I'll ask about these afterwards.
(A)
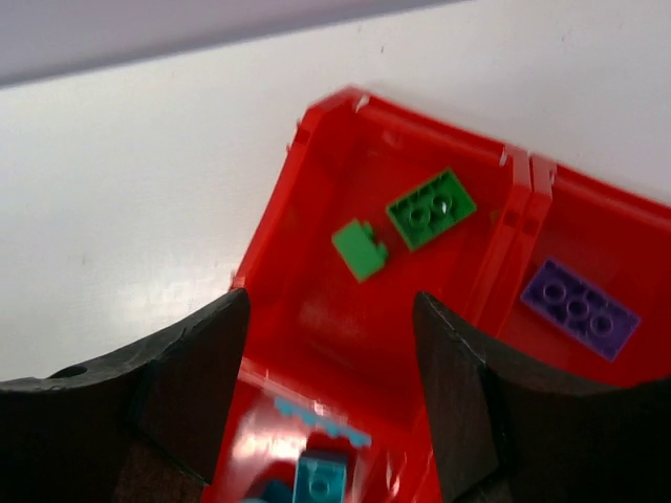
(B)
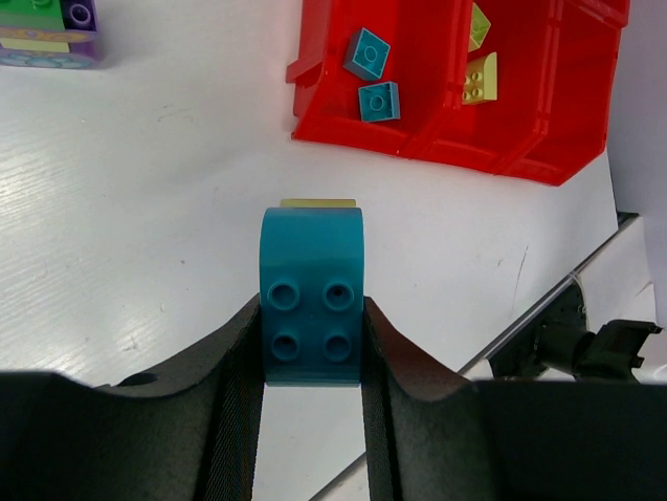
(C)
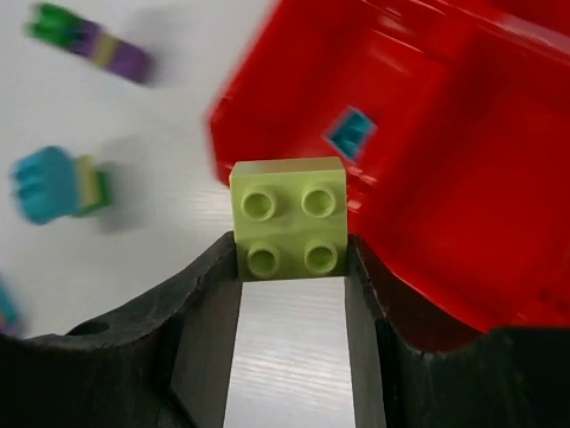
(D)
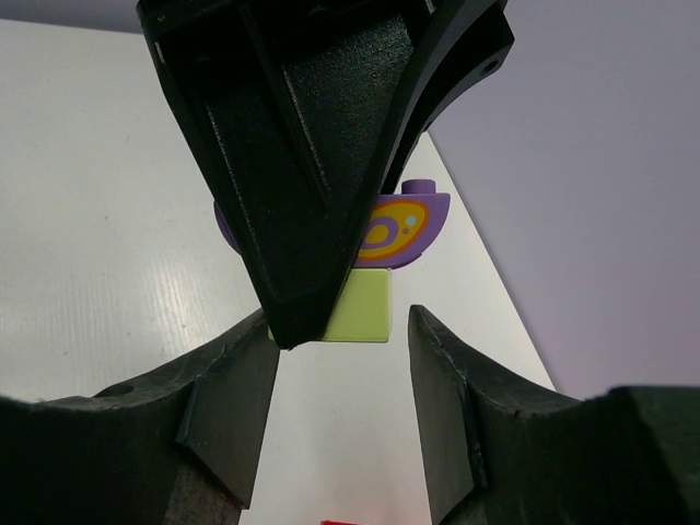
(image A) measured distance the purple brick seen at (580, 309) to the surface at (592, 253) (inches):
1.7
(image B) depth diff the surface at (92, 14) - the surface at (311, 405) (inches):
-7.4
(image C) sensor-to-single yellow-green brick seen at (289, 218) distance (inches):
5.1
